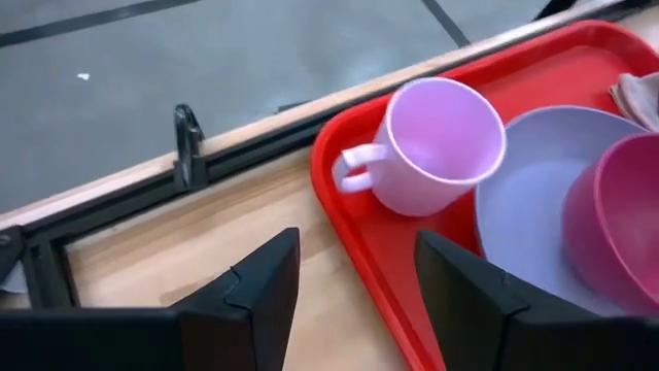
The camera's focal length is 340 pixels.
### I'm about to grab the lavender cup near (431,144). How wide is it? I need it in cm. Return JSON.
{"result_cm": 7.6}

### What's the distance from my viewpoint to the lavender cup near (431,144)? I need it in cm. Return JSON.
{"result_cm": 30.5}

### Next: overall length of the lavender cup near (431,144). I need it in cm. Return JSON.
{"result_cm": 11.4}

### How far from the camera would you say the clamp near (188,139) is? I need it in cm. Return JSON.
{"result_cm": 27.2}

### Next, the distance between the lavender cup near (431,144) and the clamp near (188,139). I need it in cm. Return JSON.
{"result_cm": 21.1}

